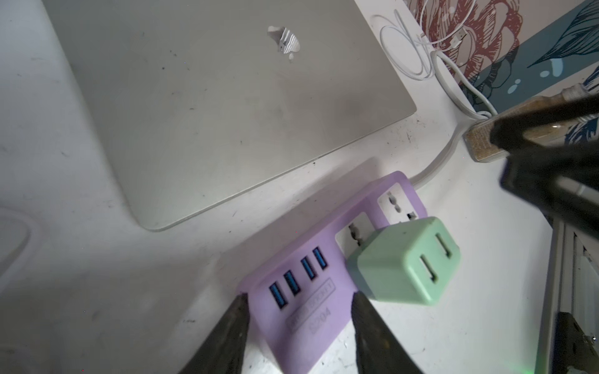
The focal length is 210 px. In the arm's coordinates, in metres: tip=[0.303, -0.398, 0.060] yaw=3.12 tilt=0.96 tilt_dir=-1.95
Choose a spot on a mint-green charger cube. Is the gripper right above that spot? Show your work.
Mint-green charger cube: pixel (405, 269)
Going straight down, the gripper lands at: (284, 299)
Gap right in the image ≈ 0.040 m
Gap up in the image ≈ 0.013 m
Image right, in the arm's axes = (cos(yaw), sin(yaw)) = (cos(3.12), sin(3.12)) = (-1.000, 0.022)
Image up, in the arm's axes = (-sin(yaw), cos(yaw)) = (-0.022, -1.000)
Move = gap right × image right + gap up × image up = 0.040 × (-1.000, 0.022) + 0.013 × (-0.022, -1.000) = (-0.040, -0.012) m
New position = tip + move = (0.303, -0.398) + (-0.040, -0.012) = (0.263, -0.410) m
Distance to move = √((-0.040)² + (-0.012)²) = 0.042 m
Lined up (within 0.02 m)? 0.042 ≥ 0.02, so no
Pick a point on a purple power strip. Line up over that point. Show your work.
Purple power strip: pixel (311, 308)
Going straight down, the gripper lands at: (284, 299)
Gap right in the image ≈ 0.015 m
Gap up in the image ≈ -0.004 m
Image right, in the arm's axes = (cos(yaw), sin(yaw)) = (cos(3.12), sin(3.12)) = (-1.000, 0.022)
Image up, in the arm's axes = (-sin(yaw), cos(yaw)) = (-0.022, -1.000)
Move = gap right × image right + gap up × image up = 0.015 × (-1.000, 0.022) + (-0.004) × (-0.022, -1.000) = (-0.015, 0.004) m
New position = tip + move = (0.303, -0.398) + (-0.015, 0.004) = (0.288, -0.394) m
Distance to move = √((-0.015)² + 0.004²) = 0.016 m
Lined up to begin with (within 0.02 m)? 0.016 < 0.02, so yes
